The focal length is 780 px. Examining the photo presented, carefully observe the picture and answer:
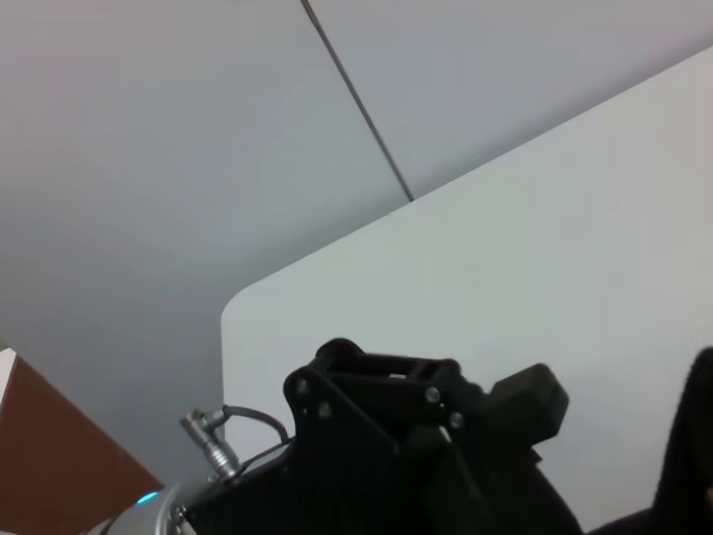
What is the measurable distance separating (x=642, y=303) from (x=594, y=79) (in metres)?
0.25

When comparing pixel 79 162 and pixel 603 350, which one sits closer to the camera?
pixel 603 350

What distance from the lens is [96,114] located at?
0.62 meters

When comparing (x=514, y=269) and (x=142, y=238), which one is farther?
(x=142, y=238)

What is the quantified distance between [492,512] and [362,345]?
36.0cm

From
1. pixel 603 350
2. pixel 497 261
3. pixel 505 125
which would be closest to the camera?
pixel 603 350

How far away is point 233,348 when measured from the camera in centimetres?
62.5

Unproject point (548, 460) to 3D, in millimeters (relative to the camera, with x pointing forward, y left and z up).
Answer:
(418, -102, -104)

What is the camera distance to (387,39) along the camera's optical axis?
0.60m

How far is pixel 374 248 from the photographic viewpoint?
63.5 centimetres

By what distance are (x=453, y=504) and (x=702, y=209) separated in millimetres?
366

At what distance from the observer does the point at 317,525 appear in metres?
0.23

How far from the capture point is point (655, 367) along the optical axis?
428 millimetres

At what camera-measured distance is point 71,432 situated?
124.7cm

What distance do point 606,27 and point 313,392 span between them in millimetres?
503

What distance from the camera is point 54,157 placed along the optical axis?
634 millimetres

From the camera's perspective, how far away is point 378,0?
0.58 m

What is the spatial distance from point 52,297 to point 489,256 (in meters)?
0.41

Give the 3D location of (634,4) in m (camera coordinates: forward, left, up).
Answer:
(0.608, -0.215, 0.203)

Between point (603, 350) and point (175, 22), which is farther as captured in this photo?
point (175, 22)

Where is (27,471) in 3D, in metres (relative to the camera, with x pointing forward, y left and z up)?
(1.114, 0.459, -0.285)

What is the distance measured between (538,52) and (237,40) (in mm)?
235

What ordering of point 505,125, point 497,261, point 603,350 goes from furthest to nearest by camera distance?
point 505,125, point 497,261, point 603,350
